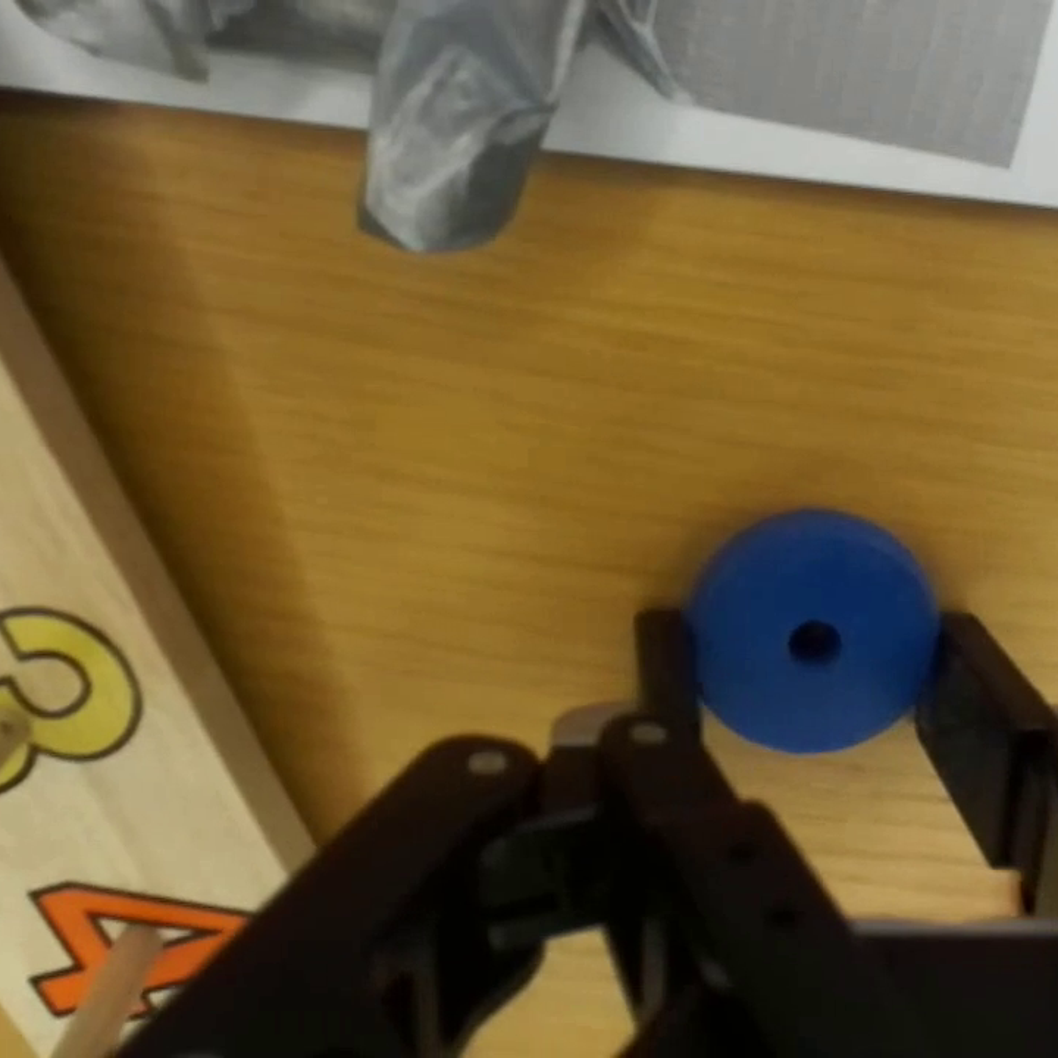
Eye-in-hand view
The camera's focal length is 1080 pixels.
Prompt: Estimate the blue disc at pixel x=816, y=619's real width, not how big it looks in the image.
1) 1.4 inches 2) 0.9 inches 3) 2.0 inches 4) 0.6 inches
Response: 1

